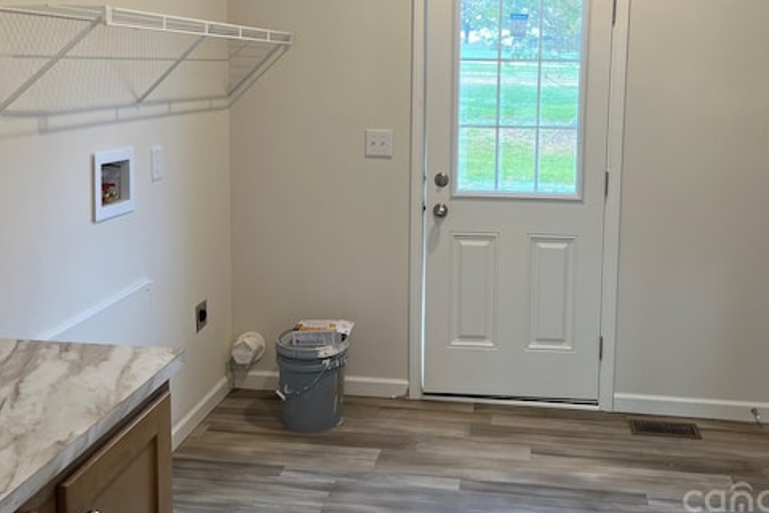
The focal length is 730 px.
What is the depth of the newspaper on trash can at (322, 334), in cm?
306.7
